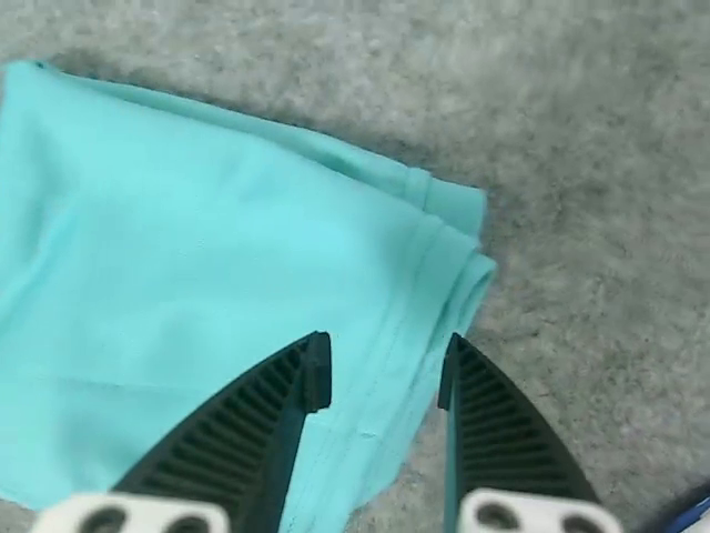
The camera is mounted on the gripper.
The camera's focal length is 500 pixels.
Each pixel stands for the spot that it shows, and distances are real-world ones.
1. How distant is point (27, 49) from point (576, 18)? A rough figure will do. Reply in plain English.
Best guess: 19 cm.
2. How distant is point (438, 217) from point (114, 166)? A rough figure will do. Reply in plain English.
Best guess: 11 cm.
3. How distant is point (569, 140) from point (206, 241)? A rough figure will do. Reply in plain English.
Best guess: 14 cm.
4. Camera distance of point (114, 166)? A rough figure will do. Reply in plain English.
Estimated at 17 cm.
